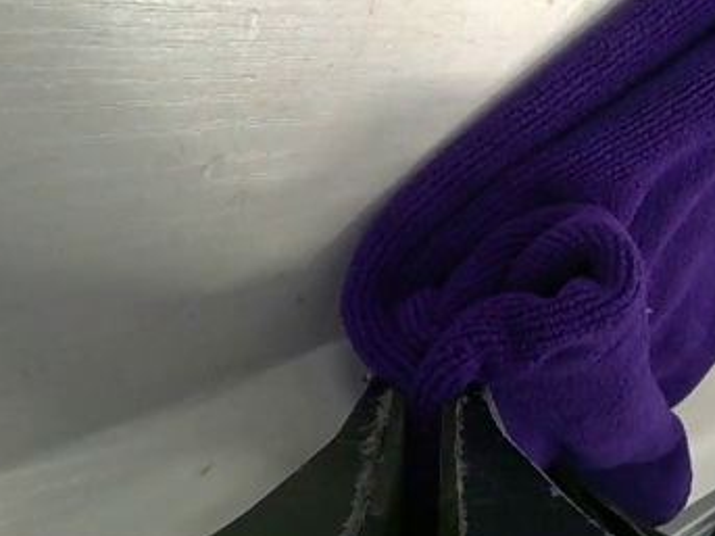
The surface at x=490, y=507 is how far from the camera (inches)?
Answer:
3.3 in
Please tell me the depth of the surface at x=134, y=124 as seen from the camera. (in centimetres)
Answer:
11.0 cm
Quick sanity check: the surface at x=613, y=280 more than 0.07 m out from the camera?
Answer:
yes
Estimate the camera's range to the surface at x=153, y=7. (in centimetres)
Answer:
10.2 cm
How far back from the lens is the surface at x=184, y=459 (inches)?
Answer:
6.1 in
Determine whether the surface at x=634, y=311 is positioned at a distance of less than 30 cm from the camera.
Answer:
yes
